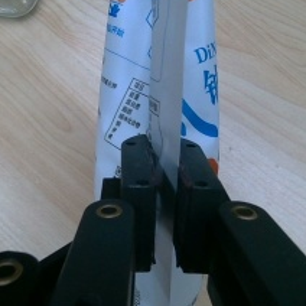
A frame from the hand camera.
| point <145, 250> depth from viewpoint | 79 mm |
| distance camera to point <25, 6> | 235 mm |
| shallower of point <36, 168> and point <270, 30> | Point <36, 168> |
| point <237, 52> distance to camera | 238 mm |
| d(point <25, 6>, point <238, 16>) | 166 mm |
